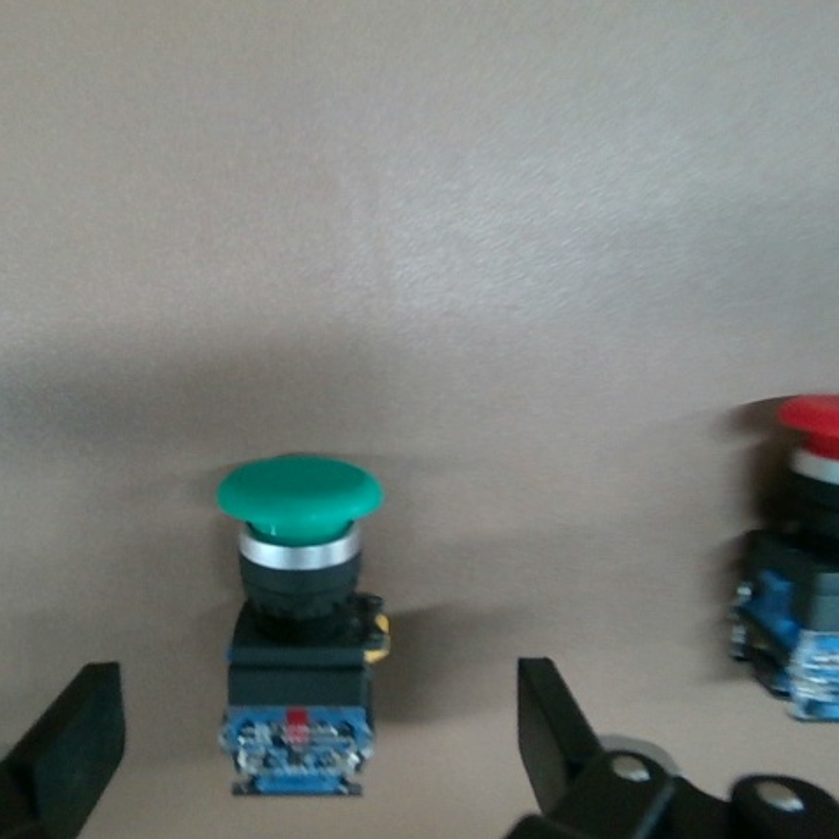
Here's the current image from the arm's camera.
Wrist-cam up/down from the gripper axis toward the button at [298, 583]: Up
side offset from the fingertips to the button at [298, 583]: Left by 0.5 centimetres
